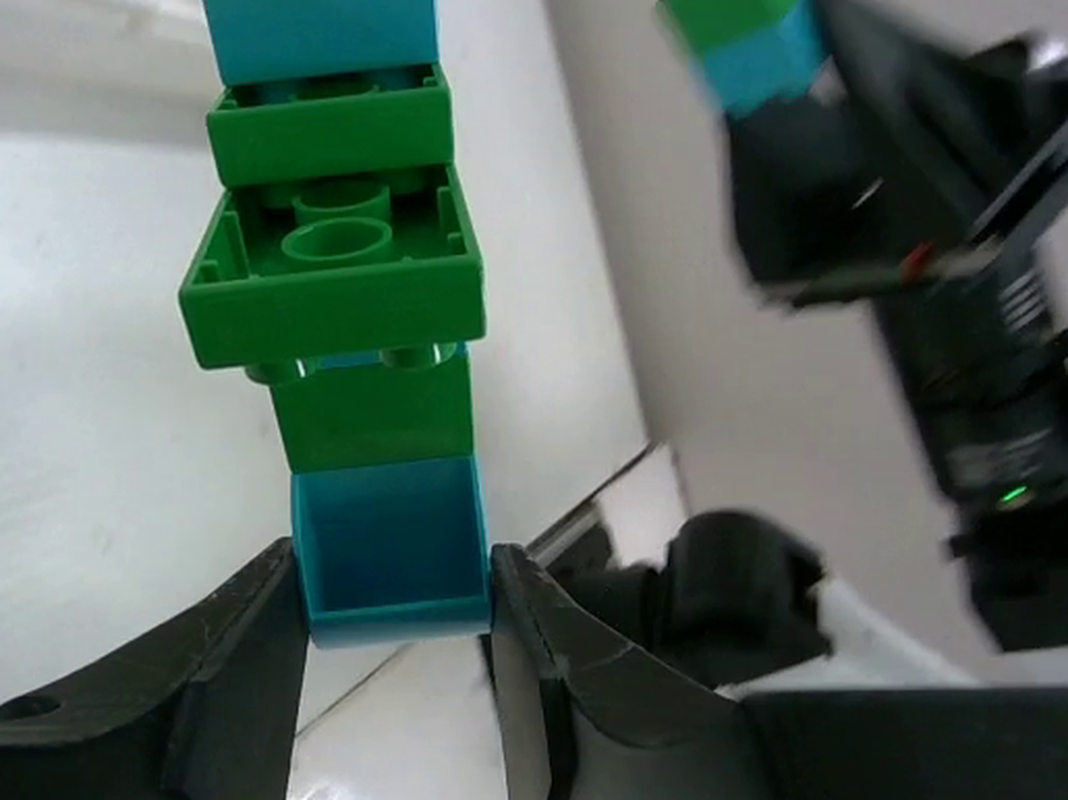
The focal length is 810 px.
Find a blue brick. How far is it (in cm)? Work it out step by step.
Position in the image: (285, 17)
Opposite edges: (210, 22), (434, 22)
Apparent size = 434 − 210 = 224 px
Physical size ≈ 3.1 cm
Depth = focal length × physical size ÷ apparent size = 810 × 3.1 ÷ 224 = 11.2 cm
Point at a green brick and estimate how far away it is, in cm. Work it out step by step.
Position in the image: (318, 127)
Opposite edges: (211, 140), (450, 113)
Apparent size = √((450 − 211)² + (140 − 113)²) = 241 px
Physical size ≈ 3.3 cm
Depth = focal length × physical size ÷ apparent size = 810 × 3.3 ÷ 241 = 11.1 cm
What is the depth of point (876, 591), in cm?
69.0
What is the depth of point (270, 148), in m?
0.112
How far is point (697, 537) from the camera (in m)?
0.435
